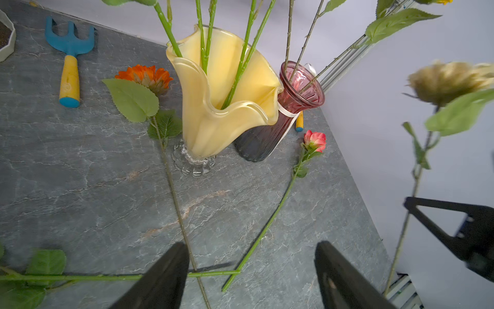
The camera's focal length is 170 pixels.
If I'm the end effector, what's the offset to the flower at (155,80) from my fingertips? Approximately 18.8 centimetres left, 5.0 centimetres up and 31.0 centimetres forward.
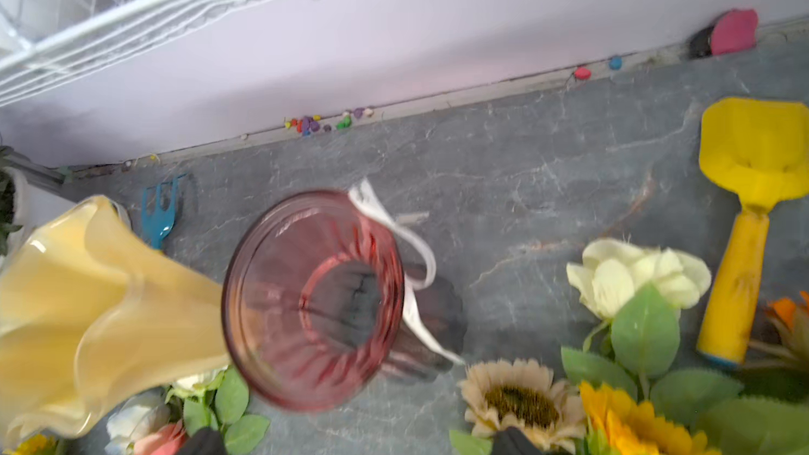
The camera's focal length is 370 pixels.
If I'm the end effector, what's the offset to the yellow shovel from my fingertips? Approximately 30.7 centimetres right, 3.2 centimetres up and 22.3 centimetres forward.
